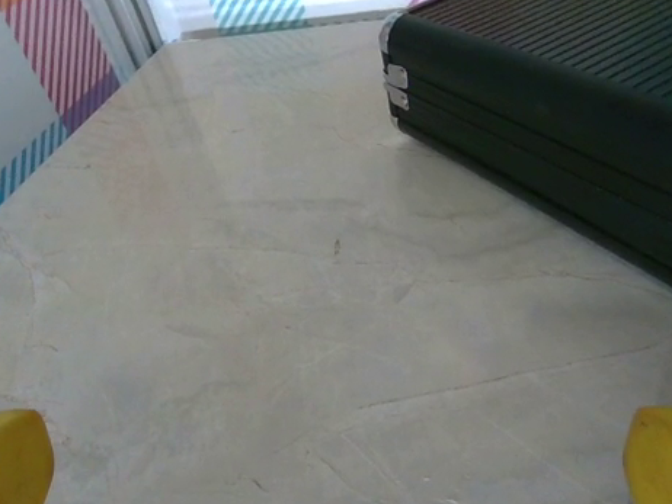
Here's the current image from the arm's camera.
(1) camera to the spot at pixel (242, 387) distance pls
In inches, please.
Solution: 8.2
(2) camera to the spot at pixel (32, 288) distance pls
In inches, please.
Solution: 10.9
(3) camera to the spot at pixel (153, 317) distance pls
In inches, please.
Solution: 9.6
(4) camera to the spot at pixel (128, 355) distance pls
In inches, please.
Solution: 9.1
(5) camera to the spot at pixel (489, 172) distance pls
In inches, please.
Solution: 9.9
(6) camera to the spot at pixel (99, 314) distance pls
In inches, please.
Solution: 9.9
